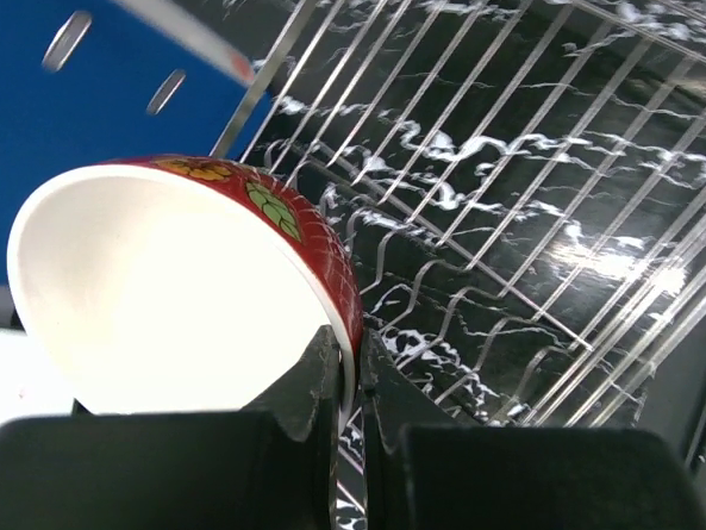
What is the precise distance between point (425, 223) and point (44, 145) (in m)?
0.29

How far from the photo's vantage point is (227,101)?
411mm

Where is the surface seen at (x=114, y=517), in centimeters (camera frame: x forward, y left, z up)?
(2.9, 1.5, -1.6)

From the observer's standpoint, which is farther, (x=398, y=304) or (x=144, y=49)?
(x=398, y=304)

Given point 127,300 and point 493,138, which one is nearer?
point 127,300

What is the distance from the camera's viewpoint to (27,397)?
498 millimetres

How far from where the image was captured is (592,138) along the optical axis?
1.129 ft

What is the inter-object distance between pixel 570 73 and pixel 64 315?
0.37 metres

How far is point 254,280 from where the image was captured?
6.73 inches

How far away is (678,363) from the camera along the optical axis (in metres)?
0.32

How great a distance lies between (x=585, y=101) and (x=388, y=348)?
0.32m

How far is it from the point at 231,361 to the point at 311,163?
11.48 inches

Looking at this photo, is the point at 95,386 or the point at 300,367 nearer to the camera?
the point at 300,367

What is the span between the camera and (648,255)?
1.066ft

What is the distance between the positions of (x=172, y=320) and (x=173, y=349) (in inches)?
0.44

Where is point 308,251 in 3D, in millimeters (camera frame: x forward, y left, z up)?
(121, 11, 3)

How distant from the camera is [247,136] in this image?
460 millimetres

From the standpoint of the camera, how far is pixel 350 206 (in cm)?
42.1

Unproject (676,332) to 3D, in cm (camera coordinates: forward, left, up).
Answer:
(31.6, -22.6, -4.7)

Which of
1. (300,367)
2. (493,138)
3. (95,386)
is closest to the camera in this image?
(300,367)

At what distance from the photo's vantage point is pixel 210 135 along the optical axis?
16.86 inches

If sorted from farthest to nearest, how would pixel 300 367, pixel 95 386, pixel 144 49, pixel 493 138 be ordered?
pixel 493 138 → pixel 144 49 → pixel 95 386 → pixel 300 367

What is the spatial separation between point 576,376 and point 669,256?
10.7 cm
